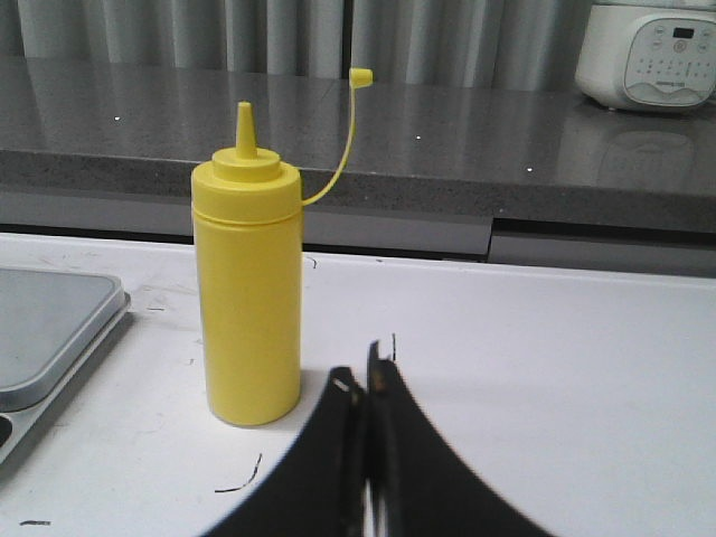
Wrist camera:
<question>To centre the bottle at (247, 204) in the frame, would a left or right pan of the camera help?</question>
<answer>left</answer>
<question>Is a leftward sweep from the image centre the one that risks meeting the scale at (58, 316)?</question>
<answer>yes</answer>
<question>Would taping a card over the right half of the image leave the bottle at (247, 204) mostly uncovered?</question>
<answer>yes</answer>
